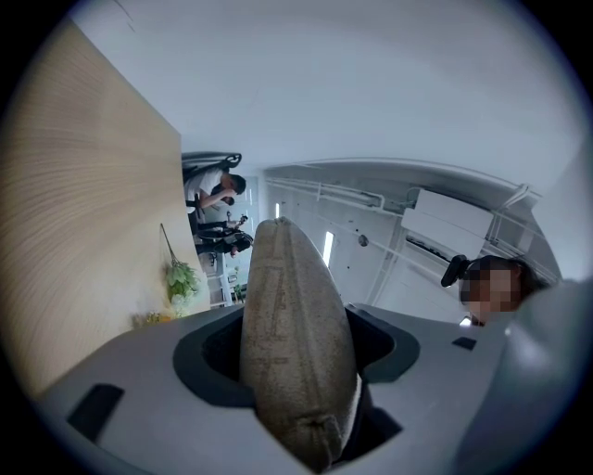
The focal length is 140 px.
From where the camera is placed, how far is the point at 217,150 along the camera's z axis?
1.088 metres

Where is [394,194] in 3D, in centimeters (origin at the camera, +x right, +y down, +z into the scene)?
(155.9, -66.2, 198.6)

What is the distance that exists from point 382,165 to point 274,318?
2.390 metres

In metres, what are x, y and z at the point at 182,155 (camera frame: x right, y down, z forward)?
(-1.167, -0.798, 1.048)

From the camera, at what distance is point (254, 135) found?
72.1cm

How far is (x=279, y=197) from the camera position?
5.139m

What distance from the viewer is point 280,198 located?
513.2 centimetres

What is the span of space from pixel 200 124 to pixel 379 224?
2815 millimetres

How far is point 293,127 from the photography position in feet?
1.927

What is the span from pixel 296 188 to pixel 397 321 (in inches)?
150.41

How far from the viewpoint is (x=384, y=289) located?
8.095 feet

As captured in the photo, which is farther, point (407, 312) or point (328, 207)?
point (328, 207)

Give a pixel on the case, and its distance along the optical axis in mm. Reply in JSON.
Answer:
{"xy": [295, 335], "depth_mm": 62}

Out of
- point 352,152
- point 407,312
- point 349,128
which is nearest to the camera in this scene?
point 349,128

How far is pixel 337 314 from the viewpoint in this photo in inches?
2.89

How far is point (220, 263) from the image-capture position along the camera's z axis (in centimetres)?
245.6

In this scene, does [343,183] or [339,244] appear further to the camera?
[339,244]
